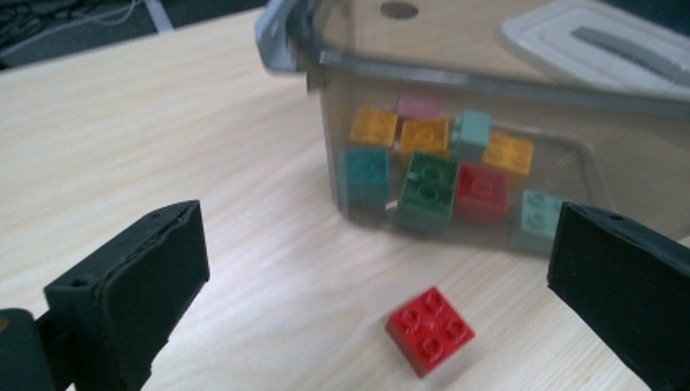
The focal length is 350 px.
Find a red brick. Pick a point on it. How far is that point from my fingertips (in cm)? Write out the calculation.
Where the fingertips would meet: at (374, 219), depth ~ 11.4 cm
Red brick: at (428, 328), depth ~ 17.8 cm
Ahead = object depth - fingertip depth = 17.8 - 11.4 = 6.4 cm
Right of the fingertips ~ 3.3 cm
Down from the fingertips ~ 5.9 cm
Distance = sqrt(ahead**2 + right**2 + down**2) = sqrt(6.4**2 + 3.3**2 + 5.9**2) = 9.3 cm
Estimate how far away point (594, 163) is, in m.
0.145
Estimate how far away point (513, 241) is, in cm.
21.5
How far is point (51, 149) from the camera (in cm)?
27.0
